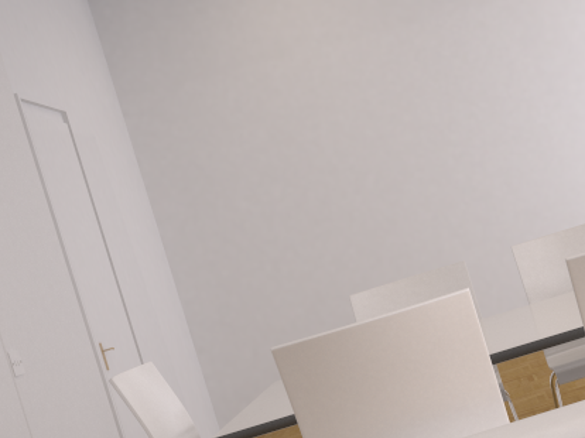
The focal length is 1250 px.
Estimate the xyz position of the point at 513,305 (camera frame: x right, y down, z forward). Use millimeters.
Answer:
(1630, 641, 9130)

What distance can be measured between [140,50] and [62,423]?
4319 mm

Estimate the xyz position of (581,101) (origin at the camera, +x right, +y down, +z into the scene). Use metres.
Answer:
(2.12, -0.87, 9.07)

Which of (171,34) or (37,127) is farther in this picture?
(171,34)

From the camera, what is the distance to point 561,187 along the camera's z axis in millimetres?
9089

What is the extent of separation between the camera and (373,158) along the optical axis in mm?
9267

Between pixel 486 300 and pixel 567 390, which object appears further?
pixel 486 300

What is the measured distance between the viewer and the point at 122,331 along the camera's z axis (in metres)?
7.64

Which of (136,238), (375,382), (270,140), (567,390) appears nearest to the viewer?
(375,382)

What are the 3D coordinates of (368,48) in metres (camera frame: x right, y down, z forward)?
(0.56, -1.26, 9.27)

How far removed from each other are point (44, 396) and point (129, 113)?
164 inches

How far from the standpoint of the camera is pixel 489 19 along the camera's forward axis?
917 centimetres

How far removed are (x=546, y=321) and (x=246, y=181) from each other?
5902 mm

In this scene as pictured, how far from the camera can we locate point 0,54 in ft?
21.5

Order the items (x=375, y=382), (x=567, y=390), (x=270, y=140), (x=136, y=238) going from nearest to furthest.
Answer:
(x=375, y=382) → (x=567, y=390) → (x=136, y=238) → (x=270, y=140)

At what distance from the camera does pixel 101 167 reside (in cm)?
843

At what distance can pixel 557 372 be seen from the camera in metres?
4.31

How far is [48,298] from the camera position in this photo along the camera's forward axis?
6.09 m

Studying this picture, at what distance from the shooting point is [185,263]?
31.0 ft

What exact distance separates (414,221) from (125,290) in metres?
2.31

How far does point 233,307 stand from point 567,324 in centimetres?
616

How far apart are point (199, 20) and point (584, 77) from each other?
287 centimetres
